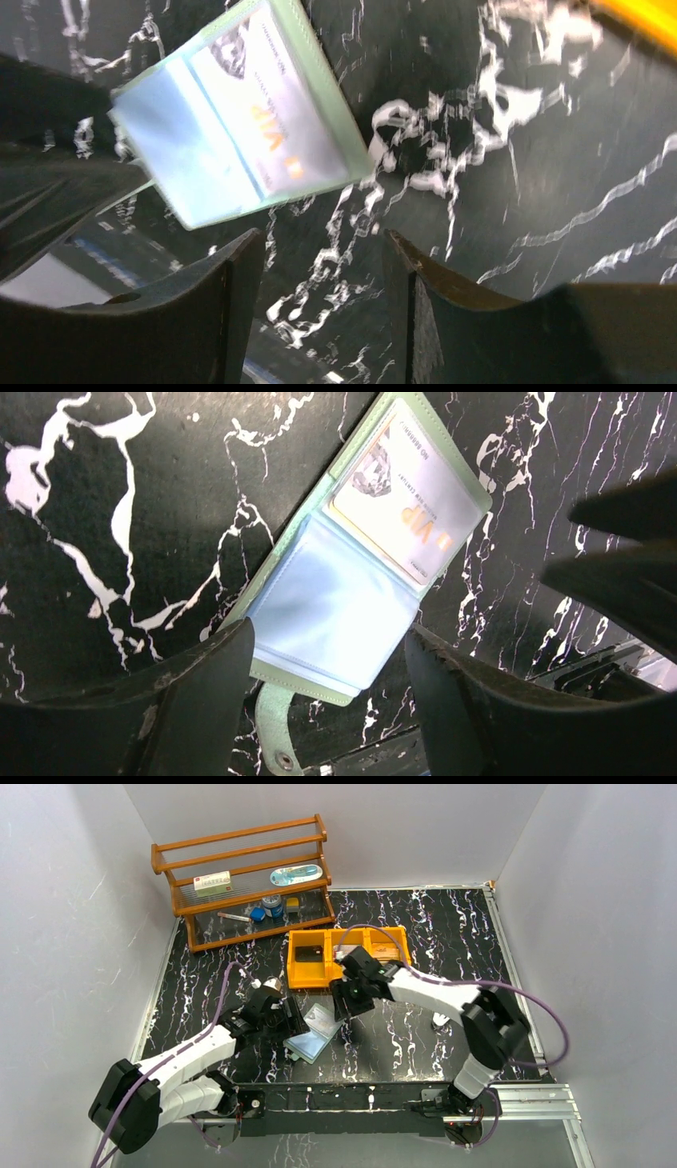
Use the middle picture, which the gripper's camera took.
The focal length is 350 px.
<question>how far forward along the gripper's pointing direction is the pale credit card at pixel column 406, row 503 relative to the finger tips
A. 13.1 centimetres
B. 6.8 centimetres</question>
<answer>B</answer>
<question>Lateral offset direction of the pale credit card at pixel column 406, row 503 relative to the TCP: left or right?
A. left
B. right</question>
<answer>B</answer>
